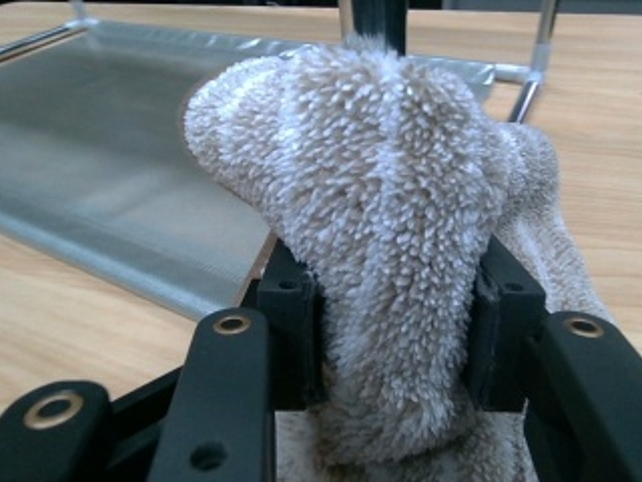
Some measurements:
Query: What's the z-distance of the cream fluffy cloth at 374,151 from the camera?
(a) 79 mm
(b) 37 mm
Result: a
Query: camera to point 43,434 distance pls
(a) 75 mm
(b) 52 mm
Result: b
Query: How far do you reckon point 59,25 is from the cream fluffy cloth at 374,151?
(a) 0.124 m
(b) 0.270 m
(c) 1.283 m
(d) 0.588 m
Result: d
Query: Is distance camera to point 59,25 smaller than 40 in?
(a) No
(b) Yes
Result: b
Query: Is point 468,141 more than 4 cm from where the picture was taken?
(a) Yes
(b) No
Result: a
